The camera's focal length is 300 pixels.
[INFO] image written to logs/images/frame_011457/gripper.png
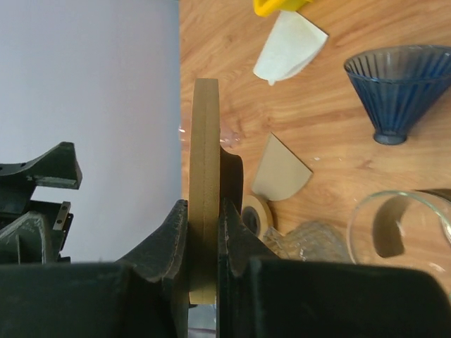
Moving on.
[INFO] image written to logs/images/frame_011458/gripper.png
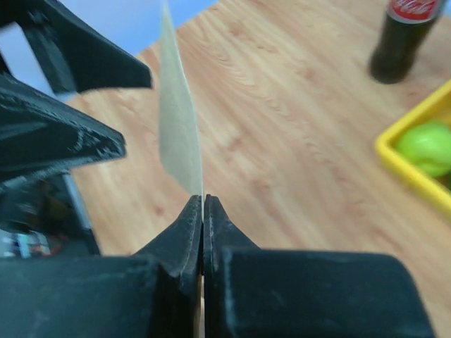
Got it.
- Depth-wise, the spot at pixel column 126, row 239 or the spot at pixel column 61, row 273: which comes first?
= spot at pixel column 61, row 273
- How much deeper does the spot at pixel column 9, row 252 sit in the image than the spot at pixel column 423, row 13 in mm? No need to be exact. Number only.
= 133
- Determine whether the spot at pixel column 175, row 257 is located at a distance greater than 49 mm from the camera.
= Yes
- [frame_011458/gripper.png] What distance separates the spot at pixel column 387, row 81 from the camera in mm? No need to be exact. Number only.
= 499
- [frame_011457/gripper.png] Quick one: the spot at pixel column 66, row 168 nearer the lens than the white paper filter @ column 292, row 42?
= Yes
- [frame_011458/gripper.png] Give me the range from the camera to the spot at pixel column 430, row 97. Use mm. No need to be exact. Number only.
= 418
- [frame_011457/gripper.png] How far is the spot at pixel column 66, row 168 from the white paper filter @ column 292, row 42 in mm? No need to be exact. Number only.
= 359
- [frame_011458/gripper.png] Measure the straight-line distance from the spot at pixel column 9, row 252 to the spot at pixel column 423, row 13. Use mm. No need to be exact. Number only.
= 724
